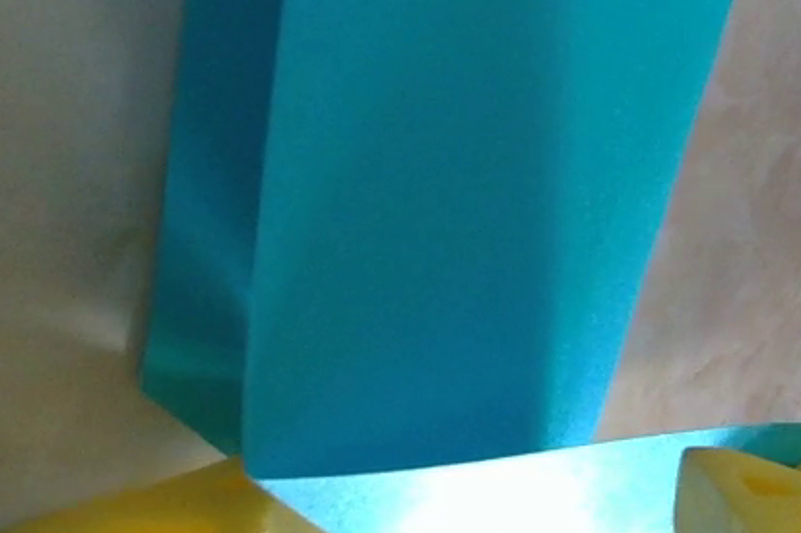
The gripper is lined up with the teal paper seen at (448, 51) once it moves 0.7 cm left and 4.9 cm up.
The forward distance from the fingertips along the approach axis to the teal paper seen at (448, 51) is 1.6 cm.
